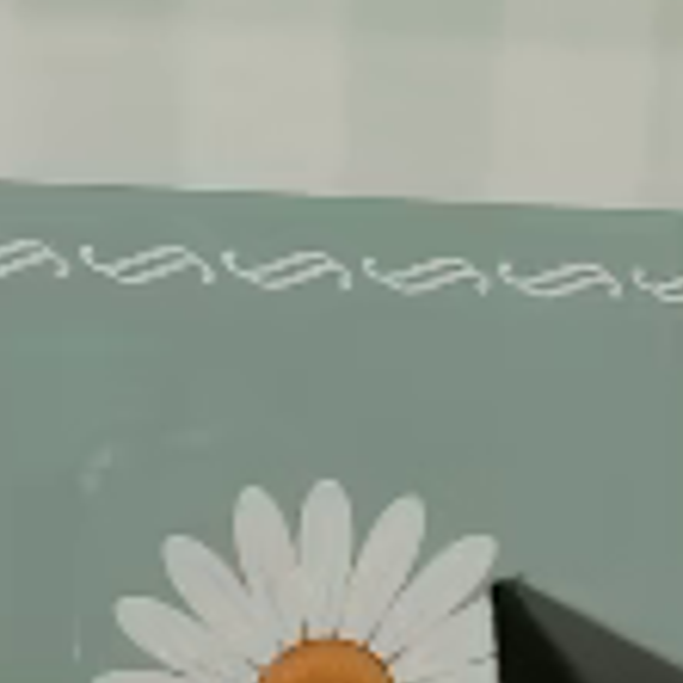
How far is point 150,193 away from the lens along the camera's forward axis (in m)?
0.348

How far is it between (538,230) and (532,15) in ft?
0.180

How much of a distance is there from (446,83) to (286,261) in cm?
6.1

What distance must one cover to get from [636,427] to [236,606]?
4.58 inches

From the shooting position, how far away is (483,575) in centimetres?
37.8

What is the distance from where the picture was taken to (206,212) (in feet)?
1.155

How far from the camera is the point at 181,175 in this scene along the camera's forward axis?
0.350 metres

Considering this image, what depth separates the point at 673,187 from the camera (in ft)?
1.244

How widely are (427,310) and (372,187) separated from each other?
0.115ft

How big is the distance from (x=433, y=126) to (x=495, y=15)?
3.2 centimetres

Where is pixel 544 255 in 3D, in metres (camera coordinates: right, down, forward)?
(0.052, -0.022, 0.373)

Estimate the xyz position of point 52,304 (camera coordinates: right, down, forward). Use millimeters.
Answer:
(-72, -9, 345)

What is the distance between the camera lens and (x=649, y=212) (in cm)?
37.8

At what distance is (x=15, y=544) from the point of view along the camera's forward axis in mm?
349

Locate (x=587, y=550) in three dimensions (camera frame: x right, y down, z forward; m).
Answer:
(0.065, 0.056, 0.384)

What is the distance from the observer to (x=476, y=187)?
367 mm

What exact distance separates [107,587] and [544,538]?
116mm

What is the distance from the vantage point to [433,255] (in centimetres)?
36.6
